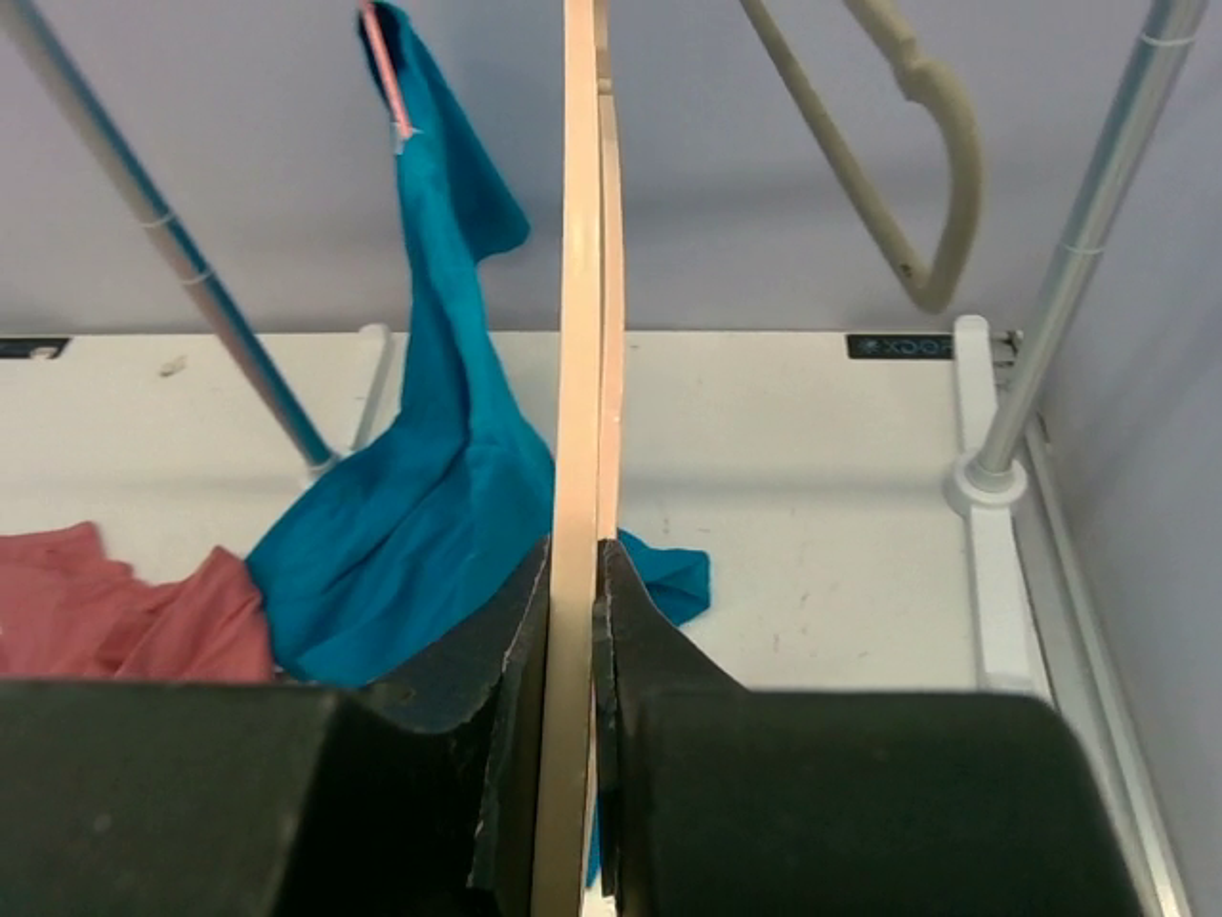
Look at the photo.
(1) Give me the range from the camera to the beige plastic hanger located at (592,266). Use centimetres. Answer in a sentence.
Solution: That's 13.2 centimeters.
